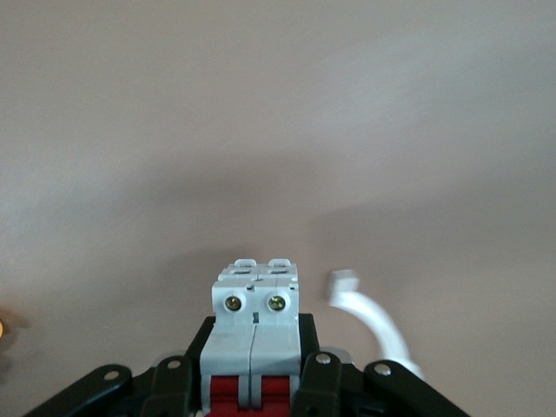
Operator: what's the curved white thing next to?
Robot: it's to the right of the gripper and the piece it's holding.
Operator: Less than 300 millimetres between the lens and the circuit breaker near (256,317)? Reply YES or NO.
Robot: YES
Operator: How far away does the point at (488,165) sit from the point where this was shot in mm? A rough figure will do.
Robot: I'd say 237 millimetres.
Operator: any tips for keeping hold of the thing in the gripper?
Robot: keep a steady grip on its sides and don't squeeze too hard, since the casing looks like plastic.
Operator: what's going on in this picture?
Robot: a black gripper is holding a pale two-part device with screws and red parts over a plain greyish surface, with a curved white piece nearby.
